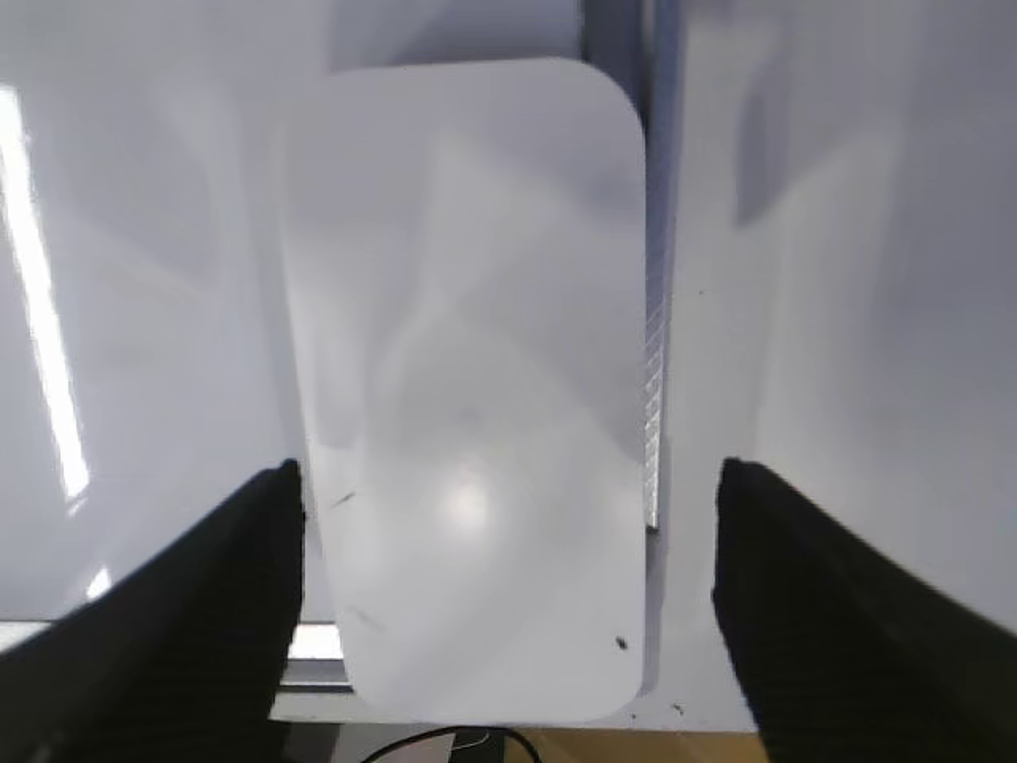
Query: Measure the width of the eraser from the image. In centimetres, please. Digits only.
Result: 5.9
Query: what is distance of the eraser to the camera
In centimetres, please. Digits only.
Result: 13.4
